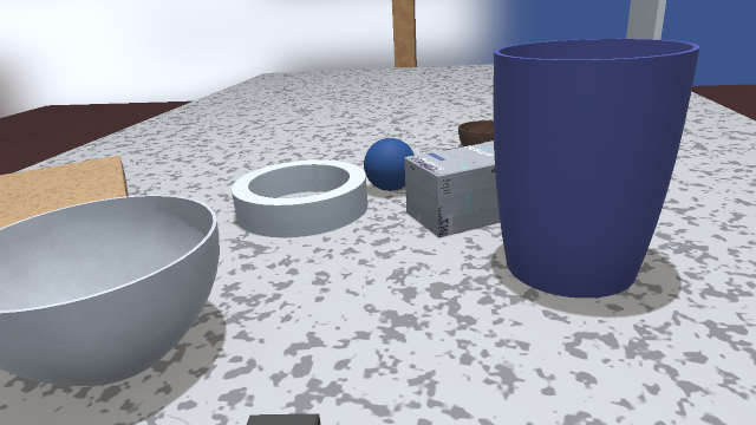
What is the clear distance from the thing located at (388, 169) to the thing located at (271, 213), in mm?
Approx. 5 mm.
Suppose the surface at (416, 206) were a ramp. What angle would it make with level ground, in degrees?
Approx. 90°.
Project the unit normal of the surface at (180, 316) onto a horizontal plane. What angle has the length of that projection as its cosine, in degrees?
Approx. 23°.
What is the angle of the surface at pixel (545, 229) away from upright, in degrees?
Approx. 7°.
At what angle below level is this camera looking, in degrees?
Approx. 23°.
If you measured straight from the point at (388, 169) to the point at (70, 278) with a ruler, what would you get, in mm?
Approx. 222 mm.
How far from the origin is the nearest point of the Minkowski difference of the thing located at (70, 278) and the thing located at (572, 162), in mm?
Approx. 141 mm.
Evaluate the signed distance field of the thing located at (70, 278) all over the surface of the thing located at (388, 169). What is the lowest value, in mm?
Approx. 165 mm.
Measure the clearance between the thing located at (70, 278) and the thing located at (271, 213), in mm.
Approx. 76 mm.
